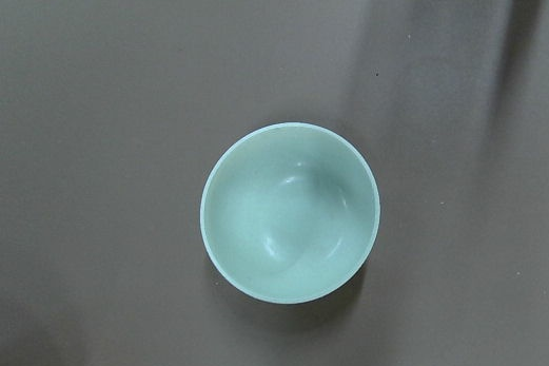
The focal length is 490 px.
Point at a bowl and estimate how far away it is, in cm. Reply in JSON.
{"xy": [291, 197], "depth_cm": 41.4}
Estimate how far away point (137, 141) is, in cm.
44.1
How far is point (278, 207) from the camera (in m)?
0.413
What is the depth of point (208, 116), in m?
0.437
